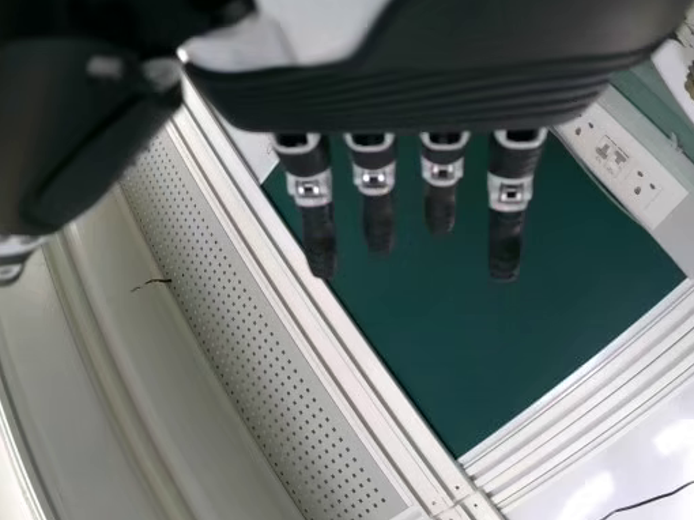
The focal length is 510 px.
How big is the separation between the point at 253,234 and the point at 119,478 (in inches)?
19.01

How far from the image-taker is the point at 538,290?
67.0cm

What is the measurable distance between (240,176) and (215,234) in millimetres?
129

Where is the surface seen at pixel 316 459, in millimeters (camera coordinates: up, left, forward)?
(-350, 59, 857)

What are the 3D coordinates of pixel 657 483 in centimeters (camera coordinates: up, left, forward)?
(-30.8, -41.4, 56.7)

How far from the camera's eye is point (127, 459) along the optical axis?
2.415ft

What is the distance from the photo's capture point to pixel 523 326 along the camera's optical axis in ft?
2.234

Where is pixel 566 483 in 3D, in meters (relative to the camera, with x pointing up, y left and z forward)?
(-0.321, -0.305, 0.637)

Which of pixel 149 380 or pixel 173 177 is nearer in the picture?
pixel 149 380

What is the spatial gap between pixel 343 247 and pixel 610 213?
1.400 feet

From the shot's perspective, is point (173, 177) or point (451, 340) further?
point (173, 177)

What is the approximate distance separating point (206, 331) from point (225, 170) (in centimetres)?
32.4

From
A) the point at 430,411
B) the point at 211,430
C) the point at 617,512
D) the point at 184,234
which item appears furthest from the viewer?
the point at 184,234

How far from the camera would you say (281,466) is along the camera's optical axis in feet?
2.958

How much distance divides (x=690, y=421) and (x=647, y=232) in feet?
0.855

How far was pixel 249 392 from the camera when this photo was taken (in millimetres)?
947

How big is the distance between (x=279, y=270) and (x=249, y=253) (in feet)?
0.265

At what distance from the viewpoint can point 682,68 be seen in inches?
11.09

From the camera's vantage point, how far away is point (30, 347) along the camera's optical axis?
72.2cm

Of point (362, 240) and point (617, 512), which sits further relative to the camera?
point (362, 240)

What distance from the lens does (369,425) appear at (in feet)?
2.619

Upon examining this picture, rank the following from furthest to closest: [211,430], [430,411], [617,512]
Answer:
[211,430]
[430,411]
[617,512]

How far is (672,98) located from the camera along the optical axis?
474 mm
